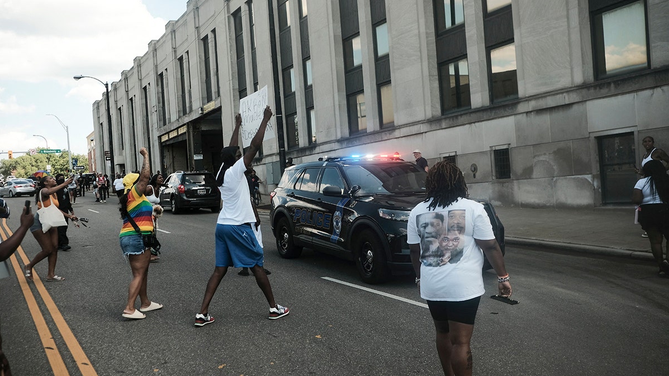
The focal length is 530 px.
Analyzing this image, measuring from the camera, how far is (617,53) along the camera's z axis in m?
14.3

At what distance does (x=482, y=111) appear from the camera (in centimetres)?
1767

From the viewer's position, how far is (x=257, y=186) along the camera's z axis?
884 inches

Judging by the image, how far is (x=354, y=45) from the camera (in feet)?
79.9

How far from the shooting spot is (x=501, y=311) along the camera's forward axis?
5970mm

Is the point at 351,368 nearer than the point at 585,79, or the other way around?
the point at 351,368

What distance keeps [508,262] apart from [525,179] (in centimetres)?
837

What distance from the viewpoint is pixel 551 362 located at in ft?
14.3

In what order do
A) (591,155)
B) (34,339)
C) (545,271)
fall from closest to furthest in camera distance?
1. (34,339)
2. (545,271)
3. (591,155)

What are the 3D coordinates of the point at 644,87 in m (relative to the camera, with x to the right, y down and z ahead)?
(7.78, -2.52, 13.26)

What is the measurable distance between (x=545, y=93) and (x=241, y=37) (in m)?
23.2

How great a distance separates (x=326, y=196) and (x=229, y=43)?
2847 centimetres

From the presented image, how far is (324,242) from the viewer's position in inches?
330

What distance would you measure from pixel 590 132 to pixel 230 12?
2628cm

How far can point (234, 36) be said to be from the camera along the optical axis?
34.7m

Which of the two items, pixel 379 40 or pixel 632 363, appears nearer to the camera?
pixel 632 363

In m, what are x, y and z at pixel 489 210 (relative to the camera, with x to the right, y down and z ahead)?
(2.14, 0.31, 7.27)

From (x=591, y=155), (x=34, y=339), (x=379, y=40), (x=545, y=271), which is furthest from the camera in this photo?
(x=379, y=40)

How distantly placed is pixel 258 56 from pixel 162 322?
88.3ft

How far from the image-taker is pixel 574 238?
10292mm

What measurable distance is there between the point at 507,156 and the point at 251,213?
13.2 m

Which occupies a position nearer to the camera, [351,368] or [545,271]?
[351,368]

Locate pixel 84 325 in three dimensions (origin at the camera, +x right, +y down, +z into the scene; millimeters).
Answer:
(-2789, 1537, 5889)
